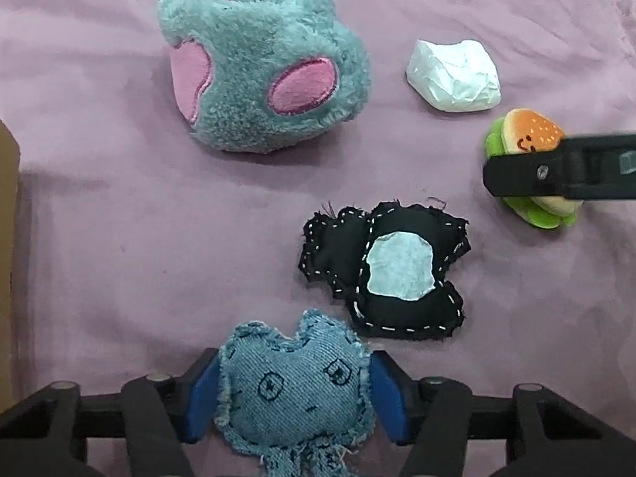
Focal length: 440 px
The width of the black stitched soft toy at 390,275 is 57mm.
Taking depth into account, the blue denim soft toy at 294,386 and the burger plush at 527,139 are 149mm apart.
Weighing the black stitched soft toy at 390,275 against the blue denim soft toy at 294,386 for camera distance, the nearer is the blue denim soft toy.
